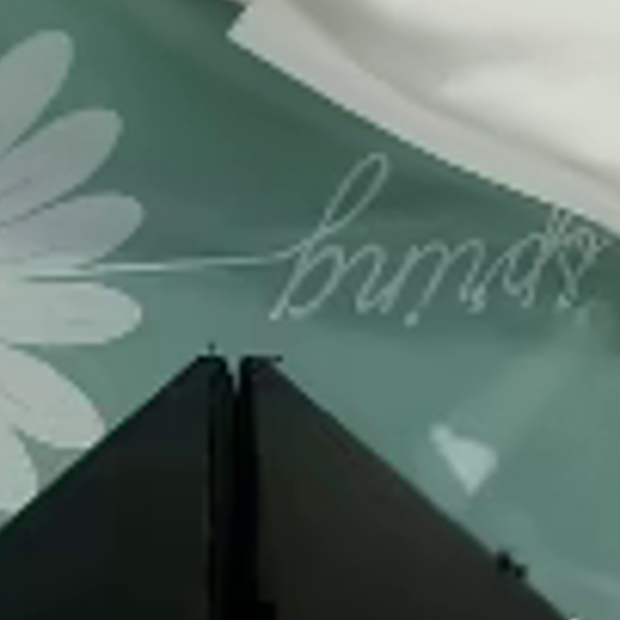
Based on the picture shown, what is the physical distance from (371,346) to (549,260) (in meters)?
0.057

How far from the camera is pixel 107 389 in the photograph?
1.005ft

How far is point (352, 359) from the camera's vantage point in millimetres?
342

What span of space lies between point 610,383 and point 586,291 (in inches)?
1.09

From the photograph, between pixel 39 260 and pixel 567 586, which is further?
pixel 567 586

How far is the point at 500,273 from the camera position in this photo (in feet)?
1.190

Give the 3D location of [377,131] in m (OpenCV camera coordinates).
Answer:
(0.015, -0.040, 0.333)

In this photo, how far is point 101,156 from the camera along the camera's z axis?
29.5 centimetres

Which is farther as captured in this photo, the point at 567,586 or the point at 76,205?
the point at 567,586

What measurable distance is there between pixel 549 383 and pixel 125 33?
0.493 ft

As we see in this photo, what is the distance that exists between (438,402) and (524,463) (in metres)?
0.035

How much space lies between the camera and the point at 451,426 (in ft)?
1.193

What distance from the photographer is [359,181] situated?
33.3 cm

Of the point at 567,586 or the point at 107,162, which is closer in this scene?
the point at 107,162

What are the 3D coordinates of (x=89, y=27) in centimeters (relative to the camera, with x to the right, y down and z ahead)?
(-4.4, -5.6, 28.7)

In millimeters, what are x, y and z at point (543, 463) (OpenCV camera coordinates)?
(59, 39, 384)

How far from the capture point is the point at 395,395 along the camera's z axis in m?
0.352

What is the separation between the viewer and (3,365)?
292mm

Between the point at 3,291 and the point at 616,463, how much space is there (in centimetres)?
18.5

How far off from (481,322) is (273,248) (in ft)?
0.215

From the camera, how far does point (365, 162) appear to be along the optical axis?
0.333 m
